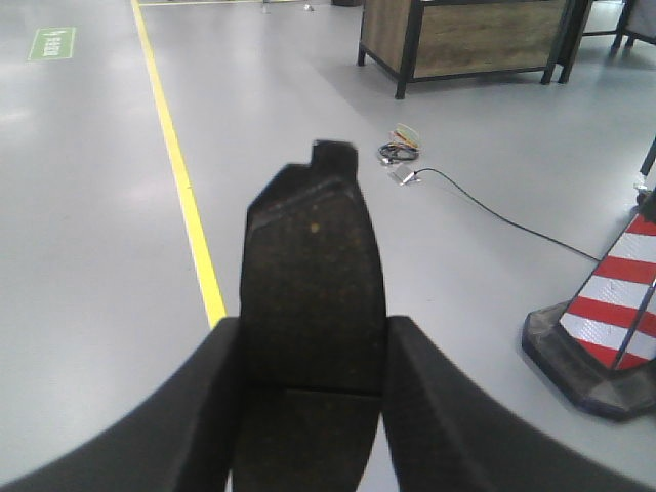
the camera and the point at (139, 321) less than 2.3 metres apart?
yes
I want to know how far the point at (264, 99) is from the camera.
about 2.89 metres
Which of these is closer to the viewer: the point at (613, 226) or the point at (264, 91)?
the point at (613, 226)
